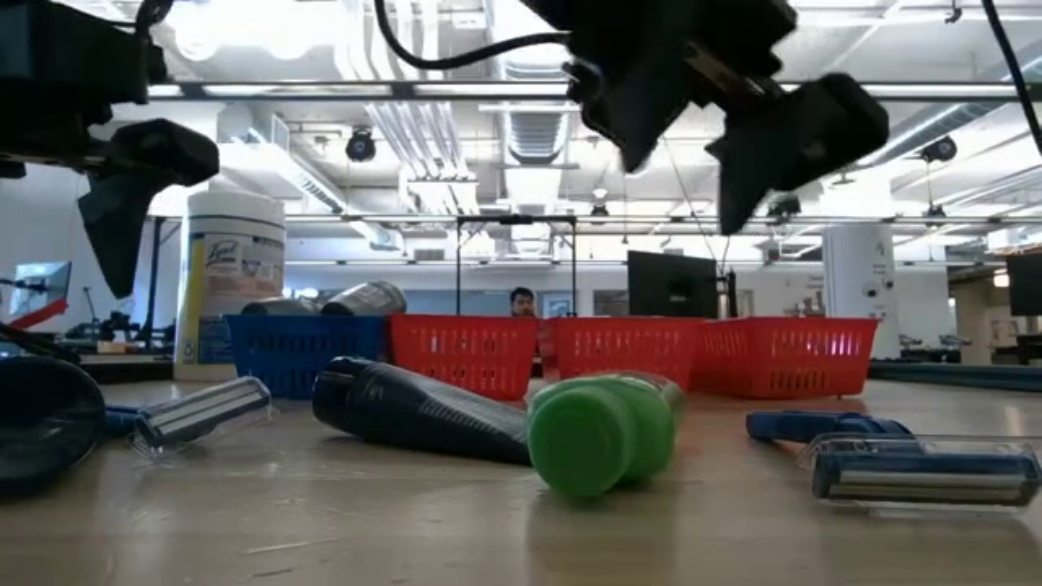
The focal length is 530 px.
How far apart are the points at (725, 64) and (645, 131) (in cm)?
8.0
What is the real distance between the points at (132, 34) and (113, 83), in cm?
2.6
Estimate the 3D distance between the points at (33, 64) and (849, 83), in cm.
35.9
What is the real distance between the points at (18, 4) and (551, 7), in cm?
23.1
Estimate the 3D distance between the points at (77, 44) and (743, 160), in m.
0.305
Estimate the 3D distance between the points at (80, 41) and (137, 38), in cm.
3.0
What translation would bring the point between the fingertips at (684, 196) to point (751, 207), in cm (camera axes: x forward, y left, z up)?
0.7, -2.9, -0.3
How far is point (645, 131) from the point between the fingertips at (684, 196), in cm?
3.2
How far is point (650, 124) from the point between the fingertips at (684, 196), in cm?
3.2
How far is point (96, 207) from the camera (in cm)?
31.2
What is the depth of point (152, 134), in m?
0.320
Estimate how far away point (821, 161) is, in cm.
27.1
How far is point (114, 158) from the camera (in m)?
0.313
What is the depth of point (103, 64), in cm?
25.3
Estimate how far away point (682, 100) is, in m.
0.286
